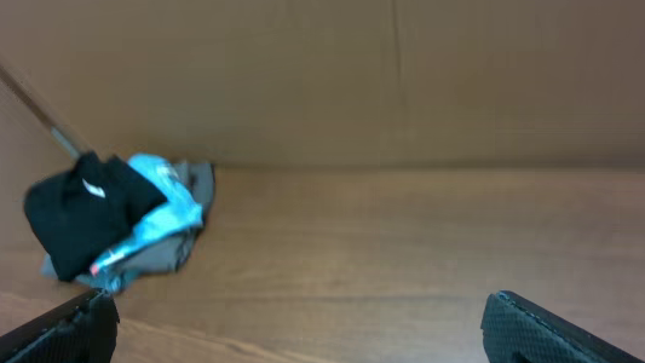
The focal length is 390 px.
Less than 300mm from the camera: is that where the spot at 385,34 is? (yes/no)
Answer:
No
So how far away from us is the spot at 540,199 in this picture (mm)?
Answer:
649mm or so.
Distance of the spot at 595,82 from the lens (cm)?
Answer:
Somewhere near 55.6cm.
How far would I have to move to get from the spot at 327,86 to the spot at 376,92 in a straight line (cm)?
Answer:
8.2cm or so.
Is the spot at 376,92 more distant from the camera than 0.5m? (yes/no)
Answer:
Yes
